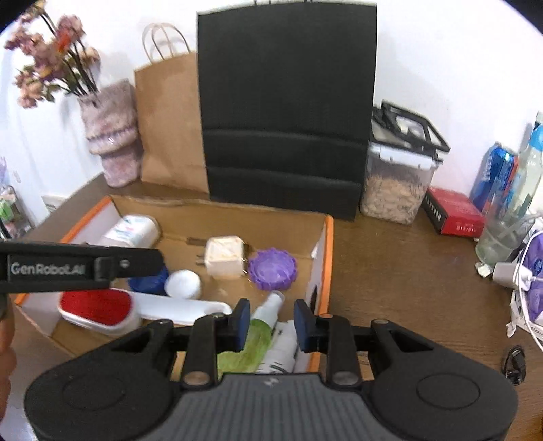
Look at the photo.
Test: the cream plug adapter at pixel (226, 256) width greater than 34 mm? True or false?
true
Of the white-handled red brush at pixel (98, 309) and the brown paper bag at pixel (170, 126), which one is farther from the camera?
brown paper bag
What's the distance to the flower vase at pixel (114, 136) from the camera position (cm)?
42.3
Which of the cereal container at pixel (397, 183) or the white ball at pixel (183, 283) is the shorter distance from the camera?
white ball
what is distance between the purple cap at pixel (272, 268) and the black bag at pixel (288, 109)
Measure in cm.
21.1
